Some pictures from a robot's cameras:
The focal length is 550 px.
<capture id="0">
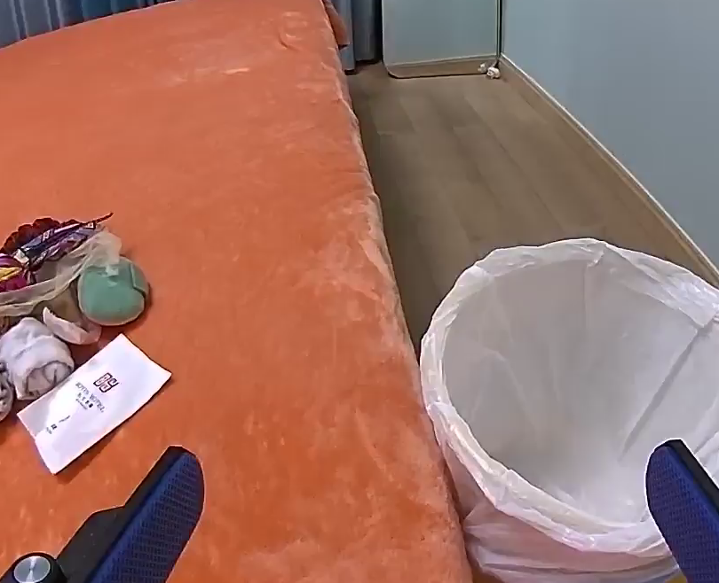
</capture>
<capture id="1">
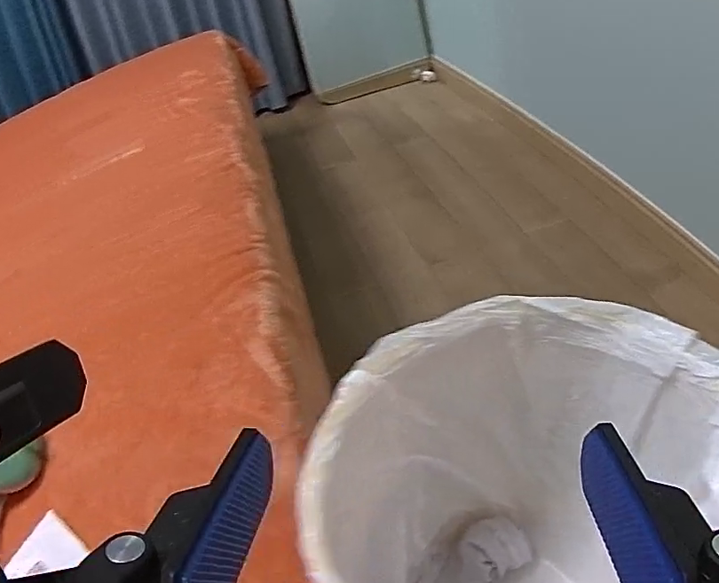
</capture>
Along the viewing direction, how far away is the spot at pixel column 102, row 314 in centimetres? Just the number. 49.1
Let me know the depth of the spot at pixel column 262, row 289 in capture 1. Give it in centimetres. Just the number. 49.3
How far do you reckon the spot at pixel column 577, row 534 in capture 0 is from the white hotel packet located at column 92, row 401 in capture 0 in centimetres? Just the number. 31.9
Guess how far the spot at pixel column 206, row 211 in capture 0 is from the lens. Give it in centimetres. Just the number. 54.1
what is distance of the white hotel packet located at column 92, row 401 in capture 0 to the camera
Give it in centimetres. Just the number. 35.1
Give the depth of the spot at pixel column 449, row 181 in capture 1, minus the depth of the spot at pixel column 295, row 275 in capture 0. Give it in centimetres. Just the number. 100.8
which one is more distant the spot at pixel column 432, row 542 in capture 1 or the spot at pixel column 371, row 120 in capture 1 spot at pixel column 371, row 120 in capture 1
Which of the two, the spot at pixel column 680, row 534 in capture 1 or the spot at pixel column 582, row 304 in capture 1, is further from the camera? spot at pixel column 582, row 304 in capture 1
